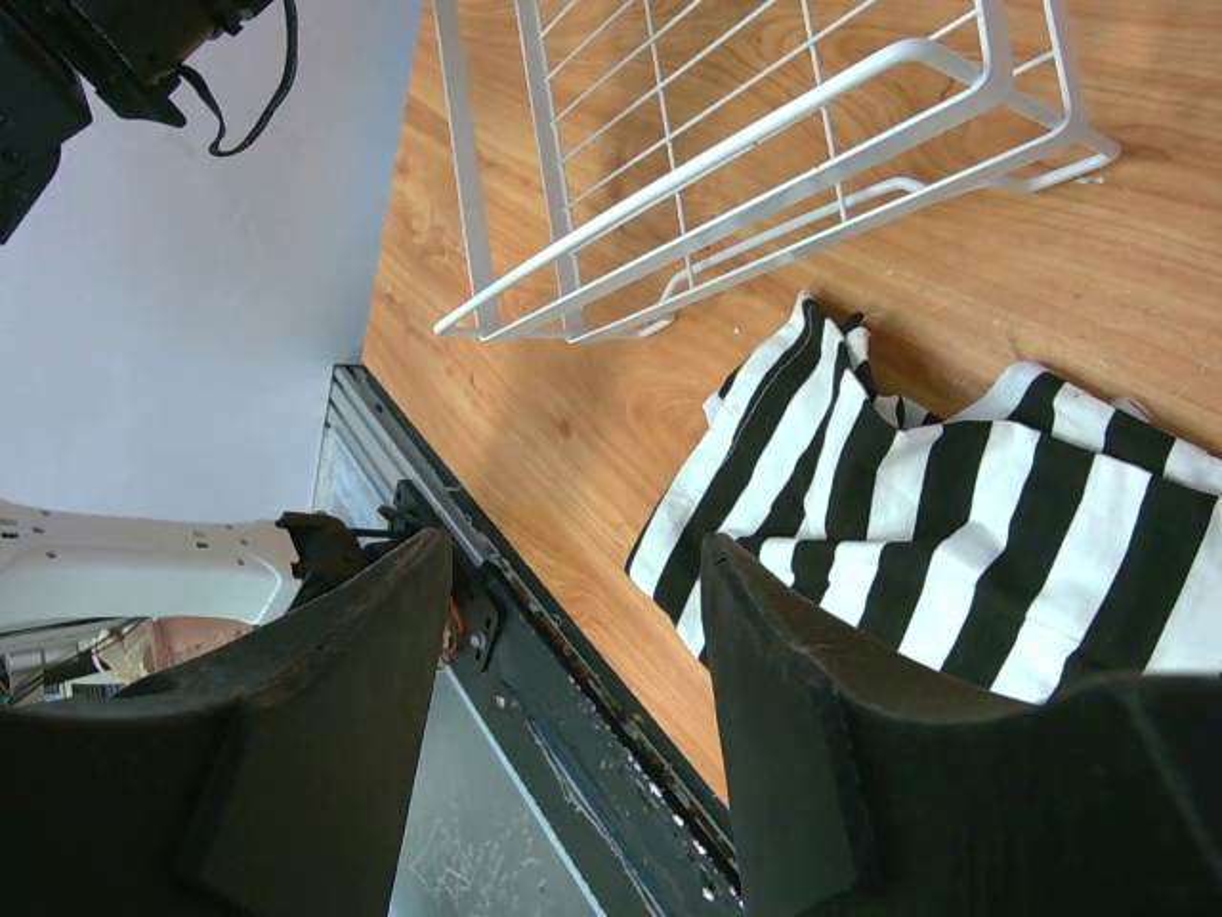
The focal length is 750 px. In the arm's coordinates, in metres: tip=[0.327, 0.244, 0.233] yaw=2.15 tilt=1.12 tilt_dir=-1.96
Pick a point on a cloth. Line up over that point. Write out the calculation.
Cloth: at (1028, 539)
Where the gripper would land: (999, 493)
Error right in the image ~ 0.011 m
Error up in the image ~ -0.017 m
Image right, in the arm's axes = (cos(yaw), sin(yaw)) = (cos(2.15), sin(2.15)) = (-0.547, 0.837)
Image up, in the arm's axes = (-sin(yaw), cos(yaw)) = (-0.837, -0.547)
Move = error right * image right + error up * image up = 0.011 * (-0.547, 0.837) + (-0.017) * (-0.837, -0.547) = (0.008, 0.019) m
Goal = tip + move = (0.327, 0.244) + (0.008, 0.019) = (0.335, 0.263) m
Distance to move = sqrt(0.008**2 + 0.019**2) = 0.021 m
Lined up before moving (within 0.02 m)? 0.021 >= 0.02, so no
